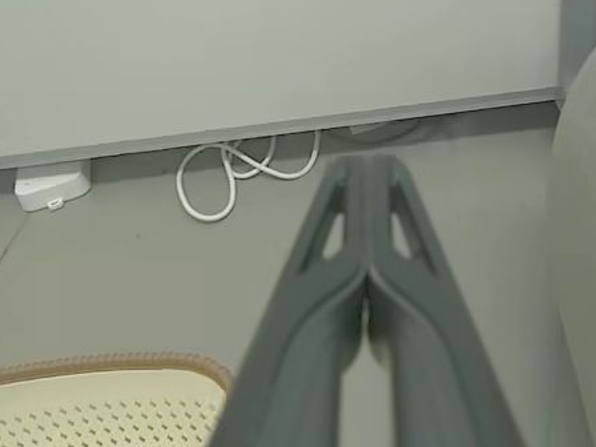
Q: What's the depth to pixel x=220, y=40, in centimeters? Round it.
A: ~75cm.
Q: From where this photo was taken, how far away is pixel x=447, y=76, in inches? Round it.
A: ~30in.
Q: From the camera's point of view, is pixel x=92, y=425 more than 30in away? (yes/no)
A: No.
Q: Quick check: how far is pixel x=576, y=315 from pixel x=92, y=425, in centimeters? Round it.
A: ~39cm.
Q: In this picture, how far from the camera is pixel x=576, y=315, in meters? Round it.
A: ~0.44m.
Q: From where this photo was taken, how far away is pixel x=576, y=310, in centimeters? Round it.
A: ~44cm.
